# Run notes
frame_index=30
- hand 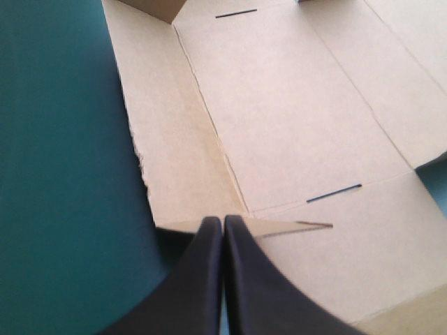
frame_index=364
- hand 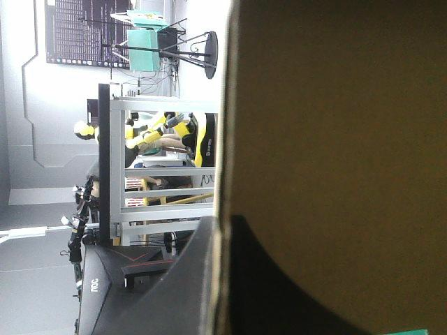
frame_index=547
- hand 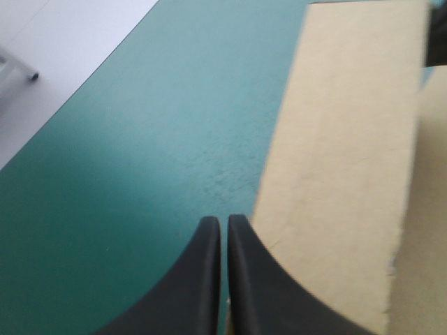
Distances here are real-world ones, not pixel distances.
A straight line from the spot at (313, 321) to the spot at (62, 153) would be 56.5 centimeters long.
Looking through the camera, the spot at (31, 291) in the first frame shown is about 26.6 centimeters away.
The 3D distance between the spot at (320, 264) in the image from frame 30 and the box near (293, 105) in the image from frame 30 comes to 16.9 centimeters.
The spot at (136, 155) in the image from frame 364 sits 322.0 centimeters from the camera.
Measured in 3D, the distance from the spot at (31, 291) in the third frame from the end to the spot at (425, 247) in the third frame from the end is 33.0 centimeters.
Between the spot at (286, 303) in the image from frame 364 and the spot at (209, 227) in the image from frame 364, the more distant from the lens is the spot at (209, 227) in the image from frame 364.
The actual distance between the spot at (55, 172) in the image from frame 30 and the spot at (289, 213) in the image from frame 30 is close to 21.5 centimeters.
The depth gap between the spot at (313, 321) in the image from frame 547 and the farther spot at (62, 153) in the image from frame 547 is 49.6 centimeters.
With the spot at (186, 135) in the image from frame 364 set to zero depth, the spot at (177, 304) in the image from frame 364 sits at -303.2 centimeters.
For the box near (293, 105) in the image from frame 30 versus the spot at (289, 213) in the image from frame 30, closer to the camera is the spot at (289, 213) in the image from frame 30.
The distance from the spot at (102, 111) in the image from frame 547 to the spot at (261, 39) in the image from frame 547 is 28.0 centimeters.
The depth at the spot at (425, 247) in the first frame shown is 31.0 centimeters.
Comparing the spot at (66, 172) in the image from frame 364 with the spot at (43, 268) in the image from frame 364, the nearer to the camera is the spot at (43, 268) in the image from frame 364.
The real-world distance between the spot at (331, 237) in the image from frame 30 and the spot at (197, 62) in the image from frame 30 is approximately 23.6 centimeters.
